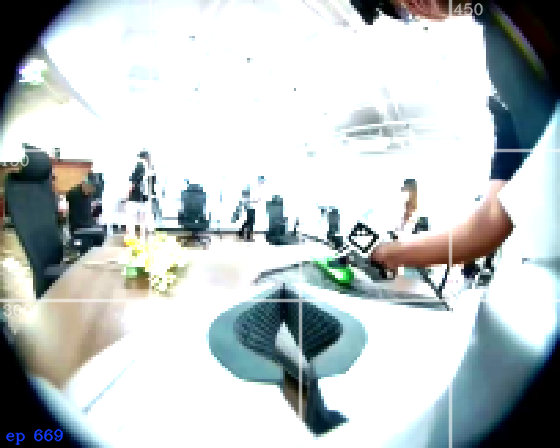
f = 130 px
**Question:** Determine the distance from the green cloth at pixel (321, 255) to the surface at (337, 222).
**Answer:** Around 299 centimeters.

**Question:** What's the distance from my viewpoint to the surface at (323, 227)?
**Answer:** Around 398 centimeters.

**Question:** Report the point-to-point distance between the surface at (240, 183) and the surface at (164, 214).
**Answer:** Around 188 centimeters.

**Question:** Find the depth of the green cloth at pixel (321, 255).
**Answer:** Around 38 centimeters.

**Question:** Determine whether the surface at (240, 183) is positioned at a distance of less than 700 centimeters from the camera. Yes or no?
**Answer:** Yes.

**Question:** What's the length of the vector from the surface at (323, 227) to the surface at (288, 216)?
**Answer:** Around 123 centimeters.

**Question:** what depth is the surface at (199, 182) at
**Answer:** Around 239 centimeters.

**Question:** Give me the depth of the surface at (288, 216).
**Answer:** Around 358 centimeters.

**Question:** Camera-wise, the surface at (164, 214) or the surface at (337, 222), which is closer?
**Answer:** The surface at (164, 214).

